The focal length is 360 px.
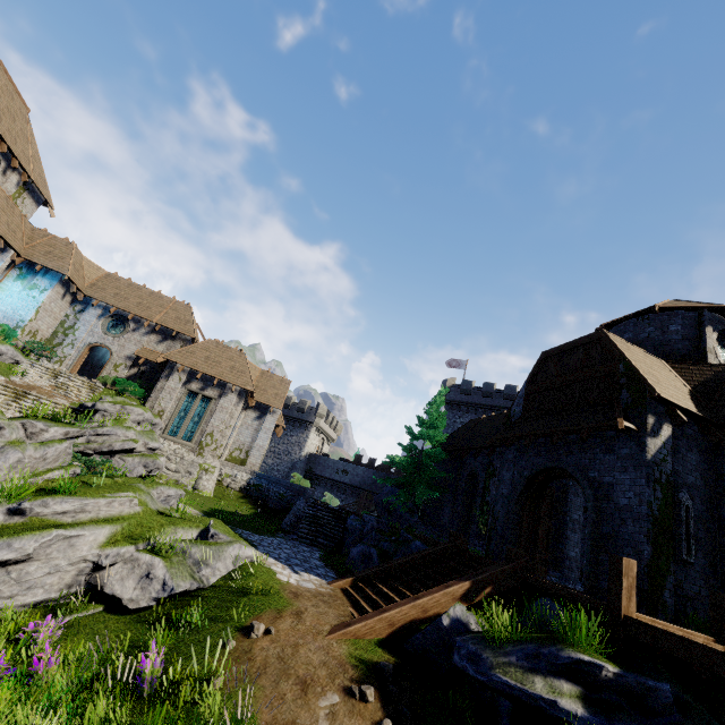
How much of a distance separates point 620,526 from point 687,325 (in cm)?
988

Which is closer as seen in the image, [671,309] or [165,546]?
[165,546]

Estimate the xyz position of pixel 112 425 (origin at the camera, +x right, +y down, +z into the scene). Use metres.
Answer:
(-13.08, 3.29, 18.98)

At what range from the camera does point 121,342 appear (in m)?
28.7

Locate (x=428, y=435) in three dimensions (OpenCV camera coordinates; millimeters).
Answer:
(4316, 4759, 23609)

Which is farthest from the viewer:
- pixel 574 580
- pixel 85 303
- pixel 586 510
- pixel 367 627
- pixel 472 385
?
pixel 472 385

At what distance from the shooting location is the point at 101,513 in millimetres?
9664

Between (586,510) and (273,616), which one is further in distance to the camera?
(586,510)

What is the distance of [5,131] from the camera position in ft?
79.0

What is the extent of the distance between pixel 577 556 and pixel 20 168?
137 ft

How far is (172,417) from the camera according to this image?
25.8 meters

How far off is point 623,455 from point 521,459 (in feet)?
14.4

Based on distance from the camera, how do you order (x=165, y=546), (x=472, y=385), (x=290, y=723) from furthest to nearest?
(x=472, y=385), (x=165, y=546), (x=290, y=723)

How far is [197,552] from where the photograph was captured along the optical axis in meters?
9.90

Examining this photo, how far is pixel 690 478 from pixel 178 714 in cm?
1409

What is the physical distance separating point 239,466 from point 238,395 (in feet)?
17.5

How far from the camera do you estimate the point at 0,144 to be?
2397 centimetres

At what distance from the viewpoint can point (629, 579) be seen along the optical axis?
7.32 meters

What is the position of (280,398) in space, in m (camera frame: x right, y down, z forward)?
(-7.17, 3.12, 31.66)

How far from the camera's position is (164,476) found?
2422cm

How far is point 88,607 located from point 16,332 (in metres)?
23.5

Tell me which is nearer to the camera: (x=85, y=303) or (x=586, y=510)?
(x=586, y=510)

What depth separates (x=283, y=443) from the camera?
2013 inches
